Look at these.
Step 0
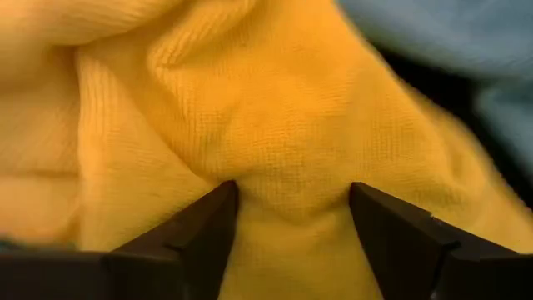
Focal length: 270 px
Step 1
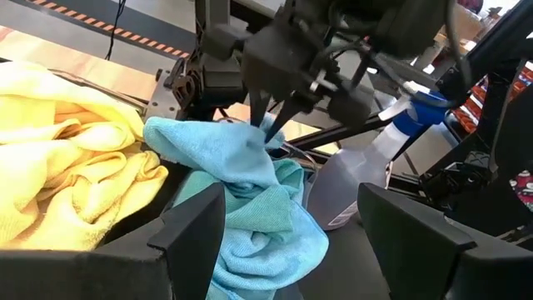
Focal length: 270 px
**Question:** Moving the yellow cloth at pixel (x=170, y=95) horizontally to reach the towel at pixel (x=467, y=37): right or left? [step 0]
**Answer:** Right.

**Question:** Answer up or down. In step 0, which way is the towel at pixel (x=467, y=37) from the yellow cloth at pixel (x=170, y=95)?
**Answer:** Up.

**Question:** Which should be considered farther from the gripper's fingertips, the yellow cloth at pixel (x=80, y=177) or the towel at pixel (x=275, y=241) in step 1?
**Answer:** The yellow cloth.

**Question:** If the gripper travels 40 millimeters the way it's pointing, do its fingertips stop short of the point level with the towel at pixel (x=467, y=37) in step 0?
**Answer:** No.

